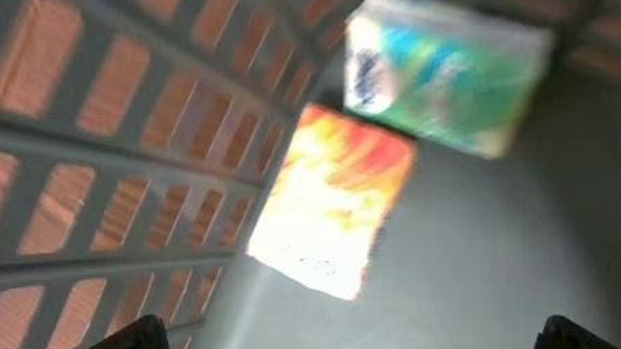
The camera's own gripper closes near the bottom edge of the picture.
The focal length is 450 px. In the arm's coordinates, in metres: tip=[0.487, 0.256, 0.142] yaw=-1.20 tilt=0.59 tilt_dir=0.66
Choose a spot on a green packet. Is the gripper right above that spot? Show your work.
Green packet: pixel (443, 62)
Where the gripper would land: (391, 282)
Gap right in the picture ≈ 0.024 m
Gap up in the picture ≈ 0.087 m
Picture right, in the arm's axes = (cos(yaw), sin(yaw)) = (cos(-1.20), sin(-1.20)) = (0.362, -0.932)
Picture up, in the arm's axes = (-sin(yaw), cos(yaw)) = (0.932, 0.362)
Move = gap right × picture right + gap up × picture up = 0.024 × (0.362, -0.932) + 0.087 × (0.932, 0.362) = (0.090, 0.009) m
New position = tip + move = (0.487, 0.256) + (0.090, 0.009) = (0.577, 0.265) m
Length of the move = √(0.090² + 0.009²) = 0.090 m
Lined up (within 0.02 m)? 0.090 ≥ 0.02, so no
